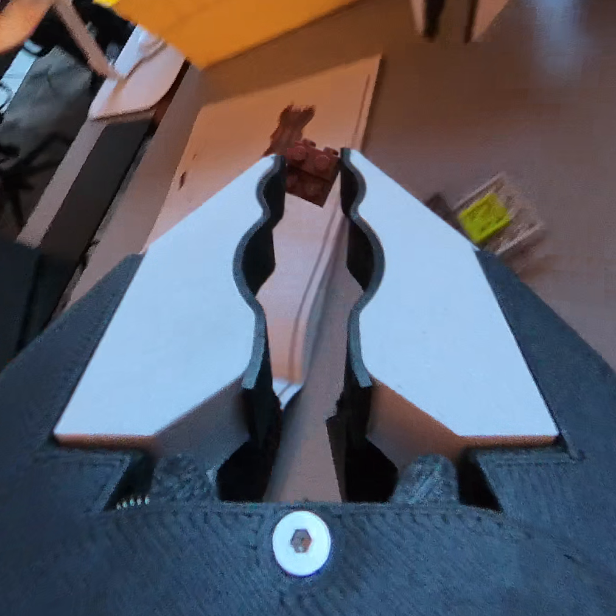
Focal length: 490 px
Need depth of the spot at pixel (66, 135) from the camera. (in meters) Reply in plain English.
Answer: The spot at pixel (66, 135) lies at roughly 2.541 meters from the camera.
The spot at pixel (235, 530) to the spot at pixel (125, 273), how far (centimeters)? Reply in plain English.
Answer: The real-world distance between the spot at pixel (235, 530) and the spot at pixel (125, 273) is approximately 5.3 centimeters.
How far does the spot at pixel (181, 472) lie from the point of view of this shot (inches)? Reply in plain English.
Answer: The distance between the lens and the spot at pixel (181, 472) is 2.6 inches.
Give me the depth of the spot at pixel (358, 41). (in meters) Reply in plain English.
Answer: In camera coordinates, the spot at pixel (358, 41) has a depth of 0.295 meters.
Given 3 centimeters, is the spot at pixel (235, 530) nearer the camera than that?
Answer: no
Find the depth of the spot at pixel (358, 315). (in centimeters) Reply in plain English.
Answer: The spot at pixel (358, 315) appears at a camera distance of 8.4 centimeters.
